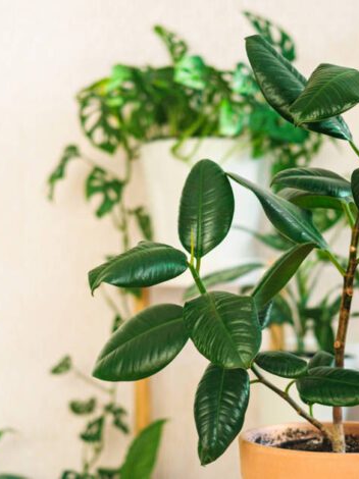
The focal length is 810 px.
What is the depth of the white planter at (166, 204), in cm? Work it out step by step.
Edge pixels: (169, 141), (169, 288)
True size ~ 30.1 cm
Size in the image = 288 - 141 = 147 px
Depth = focal length * true size / size in the image = 810 * 30.1 / 147 = 165.9 cm
